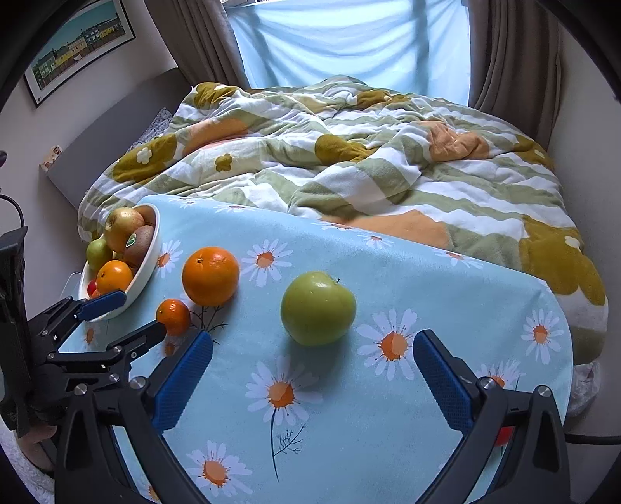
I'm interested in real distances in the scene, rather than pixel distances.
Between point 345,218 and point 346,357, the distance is 330 mm.
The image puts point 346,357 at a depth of 176 mm.
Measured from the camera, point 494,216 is 380 mm away.
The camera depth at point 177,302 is 206 mm.
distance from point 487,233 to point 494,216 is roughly 80 mm
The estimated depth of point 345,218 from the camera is 460 mm.
